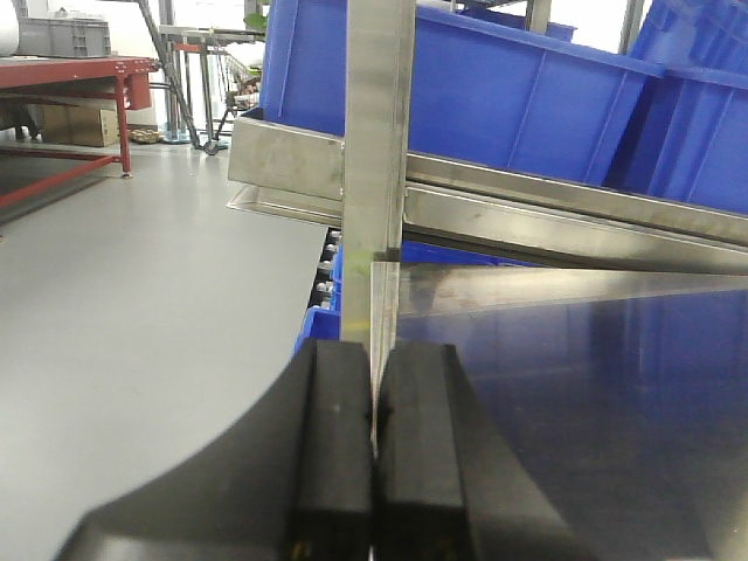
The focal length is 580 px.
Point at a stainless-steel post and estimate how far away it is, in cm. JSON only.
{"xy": [380, 26], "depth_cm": 51.6}
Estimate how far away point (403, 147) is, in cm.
55.6
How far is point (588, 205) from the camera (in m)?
0.622
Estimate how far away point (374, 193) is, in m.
0.570
